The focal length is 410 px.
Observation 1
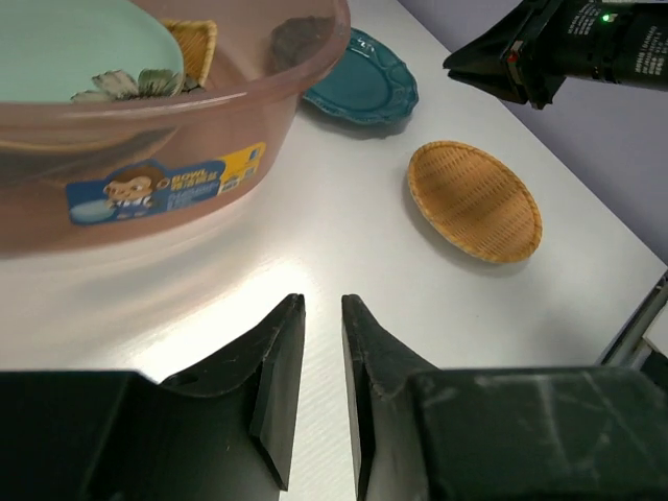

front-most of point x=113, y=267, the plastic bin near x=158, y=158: the plastic bin near x=158, y=158
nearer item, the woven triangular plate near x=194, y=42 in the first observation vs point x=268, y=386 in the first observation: point x=268, y=386 in the first observation
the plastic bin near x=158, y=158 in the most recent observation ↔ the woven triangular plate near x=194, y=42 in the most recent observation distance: 0.215 metres
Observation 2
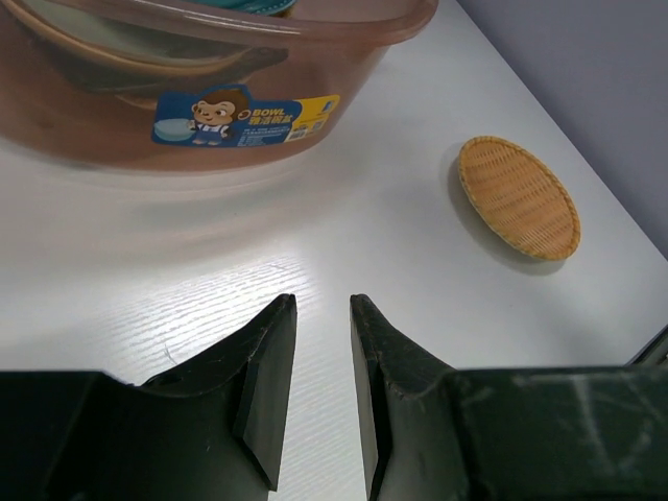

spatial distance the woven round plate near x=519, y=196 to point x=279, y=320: 0.467 metres
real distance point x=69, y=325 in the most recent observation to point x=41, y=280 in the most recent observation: 0.035 metres
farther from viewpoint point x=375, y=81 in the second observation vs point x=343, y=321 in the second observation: point x=375, y=81 in the second observation
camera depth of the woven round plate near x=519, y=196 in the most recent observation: 0.502 metres
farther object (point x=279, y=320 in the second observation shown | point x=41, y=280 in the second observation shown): point x=41, y=280 in the second observation shown
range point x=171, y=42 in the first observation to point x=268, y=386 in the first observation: 0.374 metres
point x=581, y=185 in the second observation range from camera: 0.602 metres
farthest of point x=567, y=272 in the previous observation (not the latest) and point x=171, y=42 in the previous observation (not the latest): point x=567, y=272 in the previous observation (not the latest)
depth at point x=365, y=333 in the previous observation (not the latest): 0.101 metres
